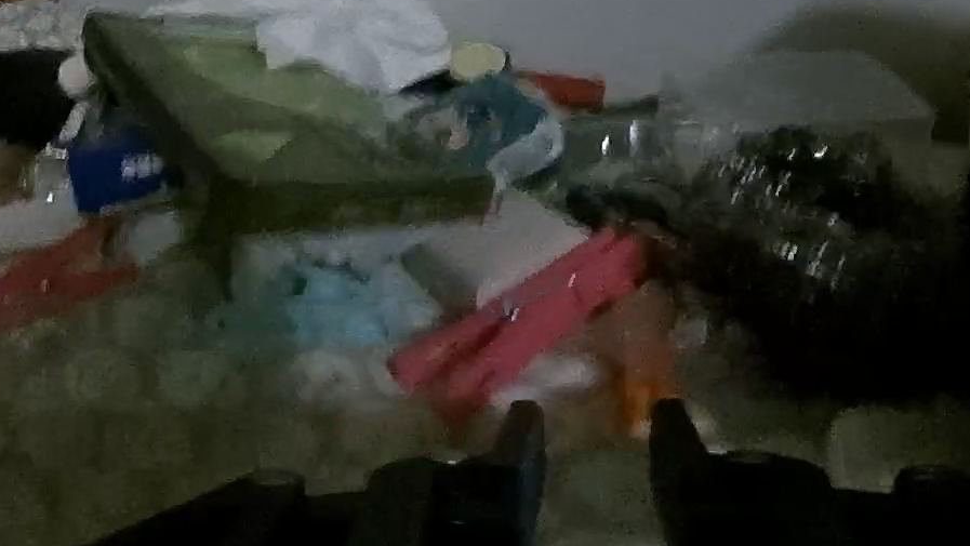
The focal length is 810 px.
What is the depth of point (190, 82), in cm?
18.6
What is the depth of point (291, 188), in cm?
15.8
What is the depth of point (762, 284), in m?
0.162
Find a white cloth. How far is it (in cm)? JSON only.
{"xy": [374, 28], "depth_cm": 26.8}
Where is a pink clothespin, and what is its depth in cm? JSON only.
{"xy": [465, 360], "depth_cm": 16.9}
